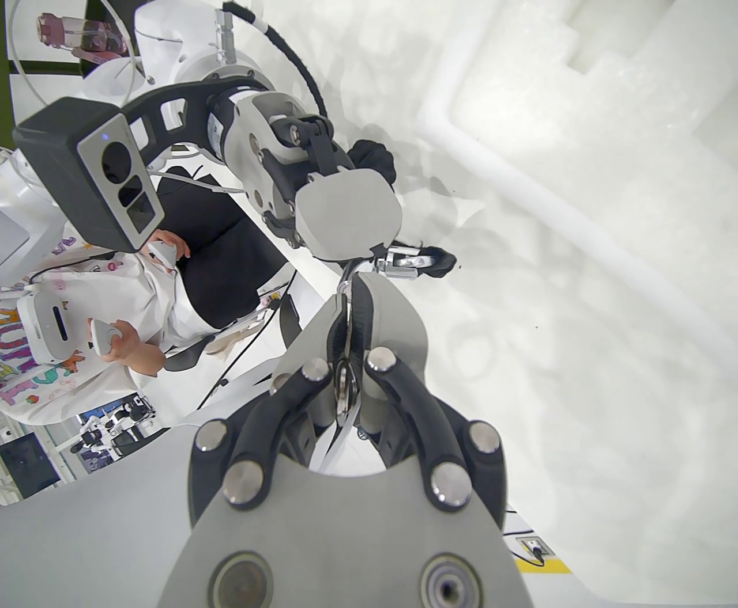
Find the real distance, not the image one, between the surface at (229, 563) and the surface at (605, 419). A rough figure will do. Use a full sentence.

The vector from the surface at (229, 563) to the surface at (605, 419) has a length of 0.31 metres.

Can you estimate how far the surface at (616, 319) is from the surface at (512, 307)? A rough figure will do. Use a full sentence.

In the real scene, the surface at (512, 307) and the surface at (616, 319) are separated by 0.08 metres, point to point.

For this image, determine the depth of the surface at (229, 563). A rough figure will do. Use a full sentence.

The surface at (229, 563) appears at a camera distance of 0.05 metres.

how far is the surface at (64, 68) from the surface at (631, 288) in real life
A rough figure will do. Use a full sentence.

The distance of the surface at (631, 288) from the surface at (64, 68) is about 1.49 metres.

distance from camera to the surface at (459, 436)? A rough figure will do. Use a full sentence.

The z-distance from the camera to the surface at (459, 436) is 0.07 metres.

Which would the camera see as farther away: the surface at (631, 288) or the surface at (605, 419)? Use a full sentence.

In this photo, of the surface at (631, 288) and the surface at (605, 419), the more distant one is the surface at (605, 419).

